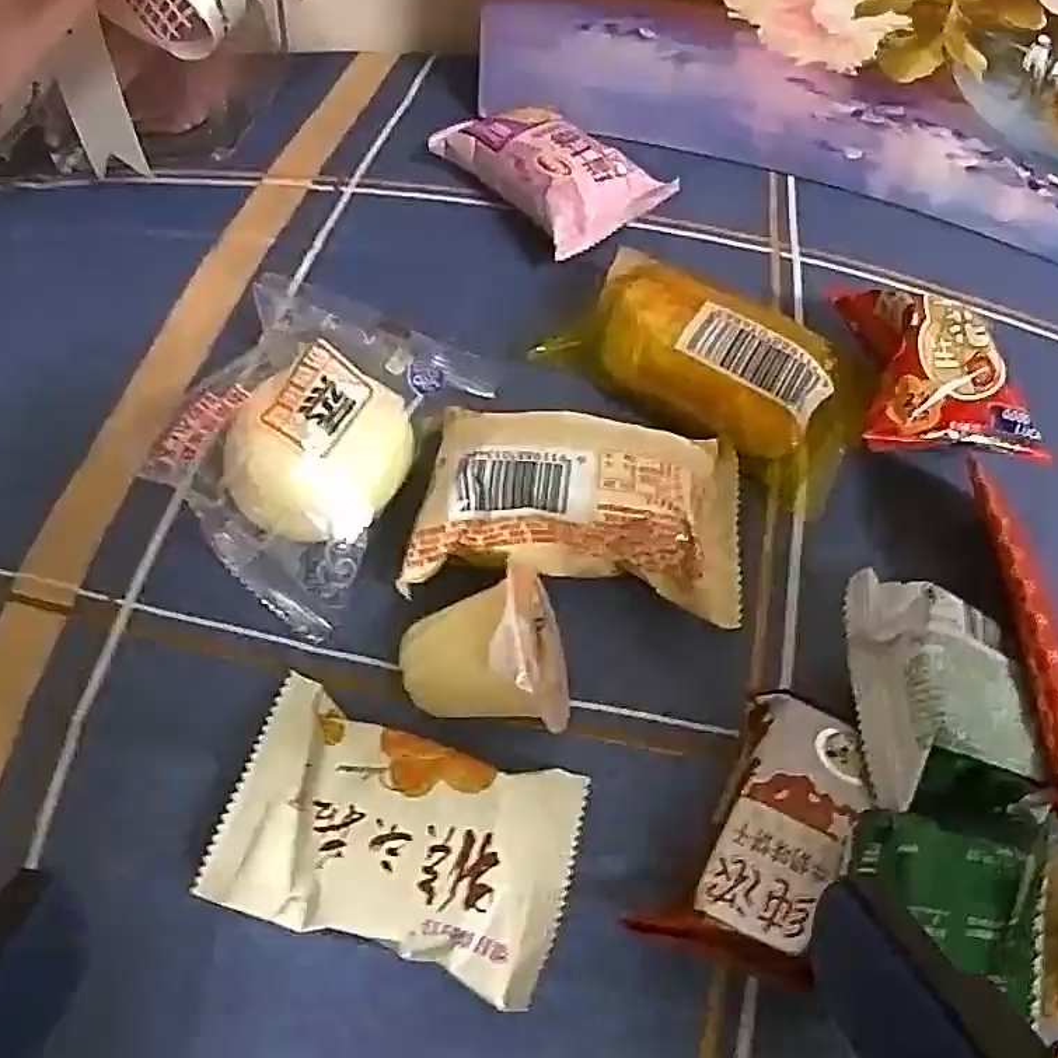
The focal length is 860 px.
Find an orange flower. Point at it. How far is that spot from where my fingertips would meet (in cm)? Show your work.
Where the fingertips would meet: pixel (442, 854), depth ≈ 13.1 cm
Orange flower: pixel (433, 763), depth ≈ 22.1 cm
Ahead = object depth - fingertip depth = 22.1 - 13.1 = 9.0 cm
Right of the fingertips ≈ -0.2 cm
Down from the fingertips ≈ 0.0 cm
Distance = sqrt(ahead^2 + right^2 + down^2) = sqrt(9.0^2 + (-0.2)^2 + 0.0^2) = 9.0 cm
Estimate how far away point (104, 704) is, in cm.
24.5
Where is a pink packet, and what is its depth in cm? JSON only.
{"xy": [547, 175], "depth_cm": 30.5}
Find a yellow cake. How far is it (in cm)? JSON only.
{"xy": [715, 351], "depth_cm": 25.2}
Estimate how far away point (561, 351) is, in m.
0.290
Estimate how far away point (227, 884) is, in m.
0.217
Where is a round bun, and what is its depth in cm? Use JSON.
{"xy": [315, 449], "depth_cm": 23.5}
